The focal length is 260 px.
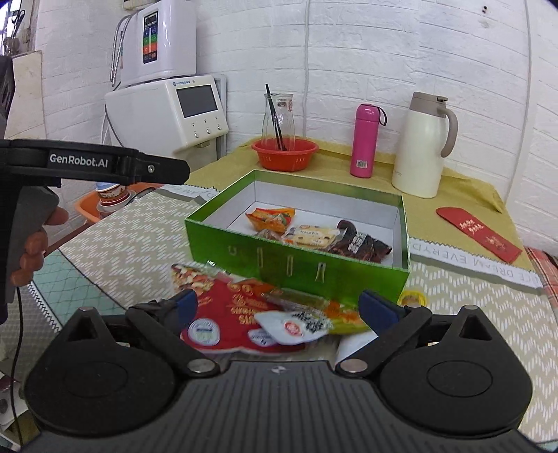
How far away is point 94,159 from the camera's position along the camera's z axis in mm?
110

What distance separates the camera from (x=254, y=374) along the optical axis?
51 millimetres

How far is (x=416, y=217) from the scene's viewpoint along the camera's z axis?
1.602 ft

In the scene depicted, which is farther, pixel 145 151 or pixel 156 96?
pixel 145 151

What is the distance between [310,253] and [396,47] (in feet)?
2.10

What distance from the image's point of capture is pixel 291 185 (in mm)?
475

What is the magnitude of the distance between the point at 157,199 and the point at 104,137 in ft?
2.17

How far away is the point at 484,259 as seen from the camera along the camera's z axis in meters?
0.35

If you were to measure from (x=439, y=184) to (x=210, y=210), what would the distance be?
0.62 meters

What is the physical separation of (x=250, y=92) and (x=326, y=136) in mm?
297

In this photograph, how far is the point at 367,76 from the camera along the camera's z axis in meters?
0.61

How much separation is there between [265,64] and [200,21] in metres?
0.35

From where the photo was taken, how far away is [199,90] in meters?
0.73

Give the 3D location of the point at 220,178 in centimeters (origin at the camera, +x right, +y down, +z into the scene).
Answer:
(-14.6, -11.8, 63.3)

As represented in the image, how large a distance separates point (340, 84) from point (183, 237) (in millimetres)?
592

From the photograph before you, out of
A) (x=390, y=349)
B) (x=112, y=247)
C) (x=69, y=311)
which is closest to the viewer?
(x=390, y=349)

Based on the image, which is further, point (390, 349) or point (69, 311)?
point (69, 311)

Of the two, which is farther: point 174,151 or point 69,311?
point 174,151

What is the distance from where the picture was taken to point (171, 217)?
46.1 centimetres

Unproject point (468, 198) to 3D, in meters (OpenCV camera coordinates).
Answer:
(0.531, -0.078, 0.585)

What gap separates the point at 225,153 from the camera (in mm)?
938

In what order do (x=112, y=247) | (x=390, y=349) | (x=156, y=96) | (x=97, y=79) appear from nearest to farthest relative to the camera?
(x=390, y=349) < (x=112, y=247) < (x=156, y=96) < (x=97, y=79)

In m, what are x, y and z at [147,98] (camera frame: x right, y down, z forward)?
(-0.414, -0.402, 0.667)
